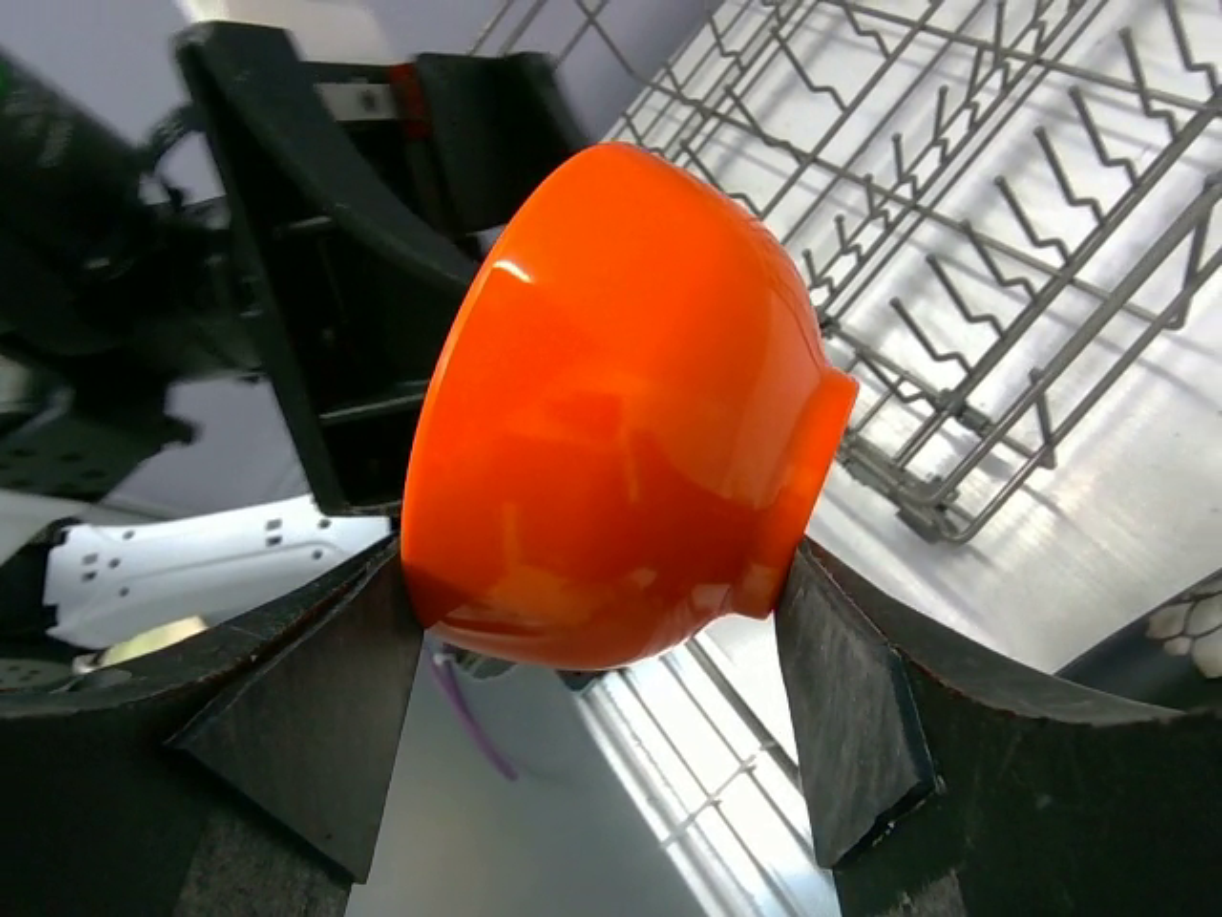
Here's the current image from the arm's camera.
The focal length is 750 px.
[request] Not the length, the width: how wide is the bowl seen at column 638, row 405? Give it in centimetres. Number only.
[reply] 6.8
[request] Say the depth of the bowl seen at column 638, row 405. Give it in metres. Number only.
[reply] 0.115
